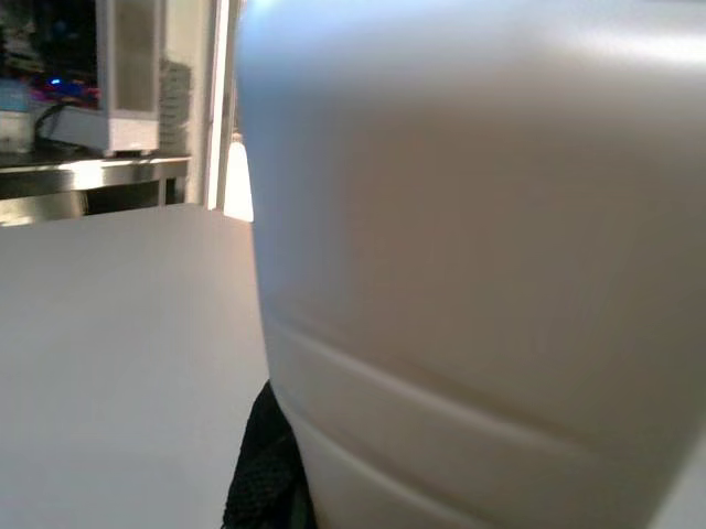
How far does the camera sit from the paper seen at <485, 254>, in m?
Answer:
0.062 meters
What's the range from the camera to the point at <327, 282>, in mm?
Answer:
67 millimeters
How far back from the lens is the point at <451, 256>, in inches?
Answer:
2.5 inches
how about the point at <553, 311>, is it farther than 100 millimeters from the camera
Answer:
no
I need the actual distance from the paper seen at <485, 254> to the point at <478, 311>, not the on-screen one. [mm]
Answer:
11 millimeters
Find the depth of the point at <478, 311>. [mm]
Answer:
68 millimeters
